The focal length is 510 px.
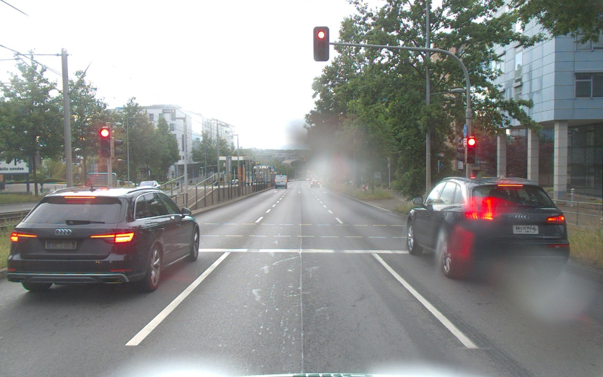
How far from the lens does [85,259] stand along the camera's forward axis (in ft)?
20.7

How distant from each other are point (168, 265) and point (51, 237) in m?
1.96

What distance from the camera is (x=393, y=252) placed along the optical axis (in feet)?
37.8

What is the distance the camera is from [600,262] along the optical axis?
354 inches

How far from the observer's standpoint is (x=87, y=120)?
190 ft

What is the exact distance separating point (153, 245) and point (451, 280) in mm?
4672

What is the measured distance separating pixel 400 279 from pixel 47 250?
5139 mm

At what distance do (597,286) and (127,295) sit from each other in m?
6.89

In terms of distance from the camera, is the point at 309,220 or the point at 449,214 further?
the point at 309,220

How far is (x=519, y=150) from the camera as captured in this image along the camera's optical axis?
59.7 m

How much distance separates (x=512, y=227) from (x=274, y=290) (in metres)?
3.73

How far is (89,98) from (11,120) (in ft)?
49.1

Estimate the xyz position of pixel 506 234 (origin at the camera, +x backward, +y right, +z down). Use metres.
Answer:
(-7.51, 2.96, 0.70)

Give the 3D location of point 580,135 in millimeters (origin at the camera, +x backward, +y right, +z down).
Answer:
(-46499, 25129, -4328)

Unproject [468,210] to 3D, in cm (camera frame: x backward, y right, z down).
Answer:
(-795, 254, 37)

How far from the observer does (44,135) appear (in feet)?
158

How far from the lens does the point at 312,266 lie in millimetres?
9348

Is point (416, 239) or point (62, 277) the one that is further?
point (416, 239)

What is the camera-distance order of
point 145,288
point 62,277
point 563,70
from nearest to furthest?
1. point 62,277
2. point 145,288
3. point 563,70

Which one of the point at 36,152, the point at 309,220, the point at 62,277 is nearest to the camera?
the point at 62,277

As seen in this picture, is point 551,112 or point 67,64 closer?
point 67,64

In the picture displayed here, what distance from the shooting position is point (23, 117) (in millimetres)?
47617

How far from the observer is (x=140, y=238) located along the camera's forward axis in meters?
6.42
